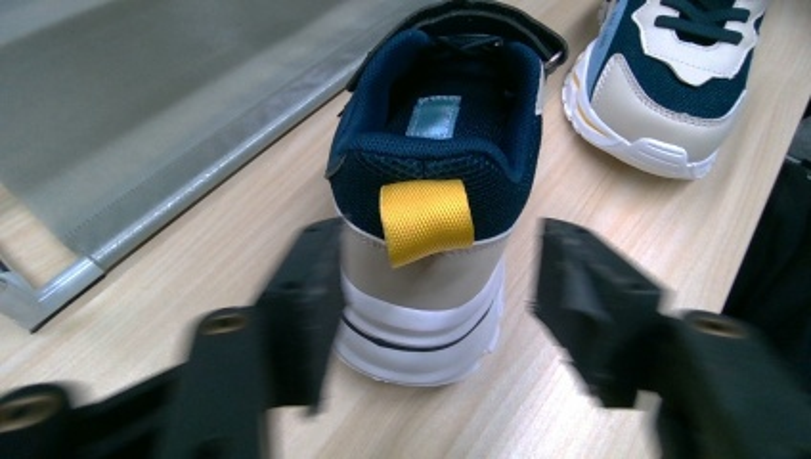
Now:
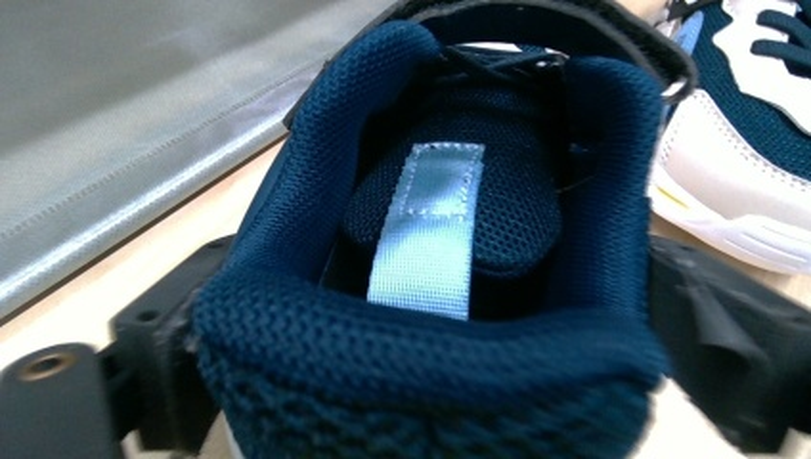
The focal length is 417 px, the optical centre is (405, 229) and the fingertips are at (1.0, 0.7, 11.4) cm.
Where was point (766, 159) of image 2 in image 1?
[652, 99]
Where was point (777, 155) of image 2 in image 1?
[660, 96]
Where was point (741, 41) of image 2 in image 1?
[649, 17]
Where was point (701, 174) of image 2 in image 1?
[615, 113]
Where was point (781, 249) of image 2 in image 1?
[663, 159]
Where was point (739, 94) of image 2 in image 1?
[643, 55]
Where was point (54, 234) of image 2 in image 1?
[191, 169]
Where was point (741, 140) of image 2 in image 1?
[639, 87]
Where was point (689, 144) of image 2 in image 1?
[610, 92]
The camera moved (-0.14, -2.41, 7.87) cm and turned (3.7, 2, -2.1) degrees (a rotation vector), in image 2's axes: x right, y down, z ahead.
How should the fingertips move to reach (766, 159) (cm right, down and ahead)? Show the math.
Match in image 1: (652, 99)
Lens distortion: small
With the camera's turn undone = (652, 99) rotated by (-3.7, -2, 2.1) degrees = (633, 139)
Parallax in x = 633 - 766 = -133 px
Pixels from centre = 633 - 405 = 228 px
Depth = (focal length · move right - pixels from centre · move ahead) / parallax = (417 · (-0.14) - 228 · 7.87) / (-133) = (-58.38 - 1794.36) / (-133) = -1852.74 / (-133) = 13.9 cm
Right of the camera ≈ 12.2 cm
Down from the camera ≈ -2.4 cm
From the fingertips = (right, down, depth) - fingertips = (12.2, -2.4, 13.9) - (1.0, 0.7, 11.4) = (11.2, -3.1, 2.5) cm
Would closing now pinch that exact spot? no
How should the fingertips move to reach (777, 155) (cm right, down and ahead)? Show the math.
Match in image 1: (660, 96)
Lens distortion: small
With the camera's turn undone = (660, 96) rotated by (-3.7, -2, 2.1) degrees = (640, 136)
Parallax in x = 640 - 777 = -137 px
Pixels from centre = 640 - 405 = 235 px
Depth = (focal length · move right - pixels from centre · move ahead) / parallax = (417 · (-0.14) - 235 · 7.87) / (-137) = (-58.38 - 1849.45) / (-137) = -1907.83 / (-137) = 13.9 cm
Right of the camera = (x - centre x) · depth / focal length = (777 - 405) · 13.9 / 417 = 12.4 cm
Down from the camera = (y - centre y) · depth / focal length = (155 - 229) · 13.9 / 417 = -2.5 cm
From the fingertips = (right, down, depth) - fingertips = (12.4, -2.5, 13.9) - (1.0, 0.7, 11.4) = (11.4, -3.2, 2.5) cm
Would closing now pinch that exact spot? no
